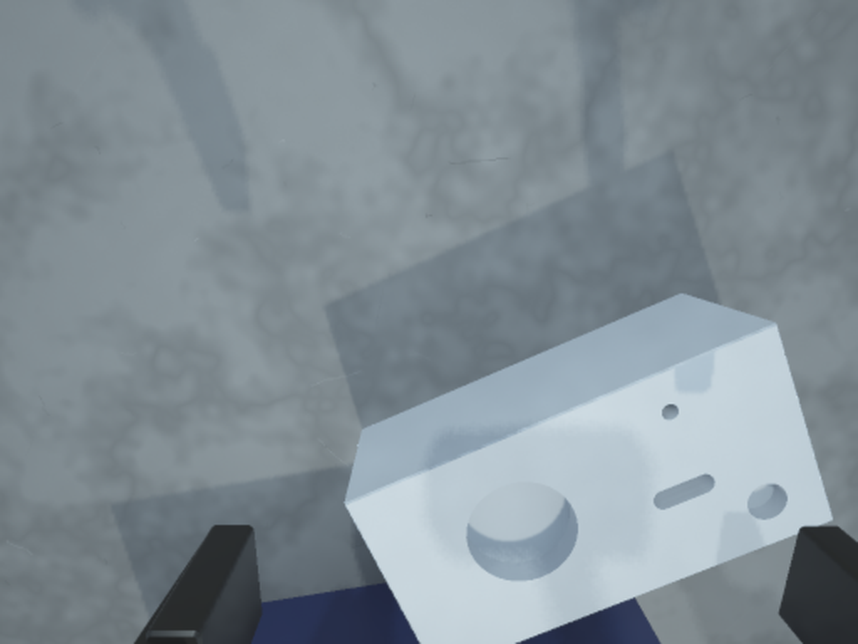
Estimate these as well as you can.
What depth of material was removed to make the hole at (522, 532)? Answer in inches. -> 0.3
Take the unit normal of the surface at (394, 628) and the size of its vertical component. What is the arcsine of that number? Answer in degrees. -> 0
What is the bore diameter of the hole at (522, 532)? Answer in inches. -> 1.2
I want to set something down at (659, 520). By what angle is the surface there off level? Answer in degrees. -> 0
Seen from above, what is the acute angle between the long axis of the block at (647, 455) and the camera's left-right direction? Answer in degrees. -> 24
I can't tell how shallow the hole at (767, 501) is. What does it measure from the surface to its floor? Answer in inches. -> 0.2
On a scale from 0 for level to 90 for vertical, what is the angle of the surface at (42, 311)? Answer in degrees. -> 0
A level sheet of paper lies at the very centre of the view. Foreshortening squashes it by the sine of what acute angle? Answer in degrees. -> 77
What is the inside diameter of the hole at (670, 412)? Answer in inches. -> 0.2
